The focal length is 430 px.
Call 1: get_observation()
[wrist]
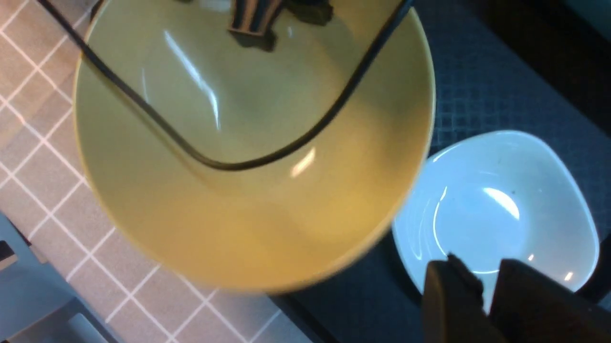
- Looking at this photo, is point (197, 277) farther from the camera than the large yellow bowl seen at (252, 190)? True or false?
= False.
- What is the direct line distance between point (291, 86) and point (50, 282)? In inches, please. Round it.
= 18
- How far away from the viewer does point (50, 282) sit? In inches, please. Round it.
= 23
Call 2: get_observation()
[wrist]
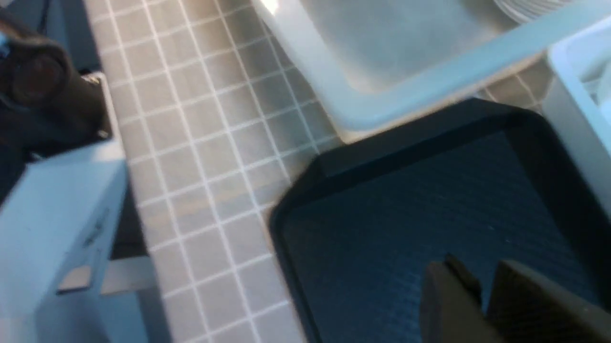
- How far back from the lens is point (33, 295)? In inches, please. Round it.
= 18
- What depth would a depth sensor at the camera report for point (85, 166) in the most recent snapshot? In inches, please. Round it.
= 19
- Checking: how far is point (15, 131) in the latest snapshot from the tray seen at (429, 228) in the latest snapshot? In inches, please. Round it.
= 17
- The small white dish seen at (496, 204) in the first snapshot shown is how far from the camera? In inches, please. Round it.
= 12
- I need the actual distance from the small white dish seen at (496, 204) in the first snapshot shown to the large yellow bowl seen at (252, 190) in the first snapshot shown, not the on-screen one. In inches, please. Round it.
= 7
